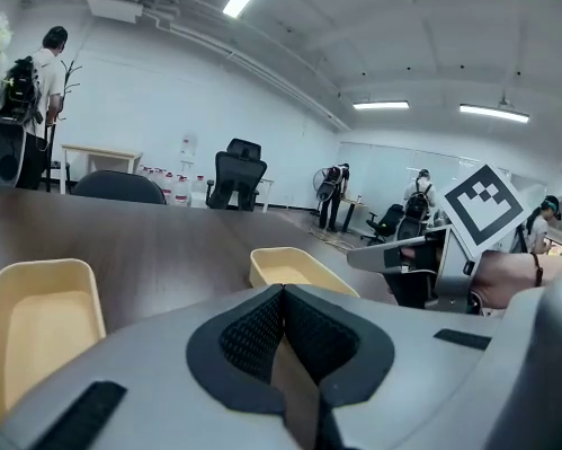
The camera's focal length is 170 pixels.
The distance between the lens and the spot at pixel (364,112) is 3.89 m.
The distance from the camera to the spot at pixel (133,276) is 0.19 m.
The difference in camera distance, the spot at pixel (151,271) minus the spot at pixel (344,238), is -3.07 m.
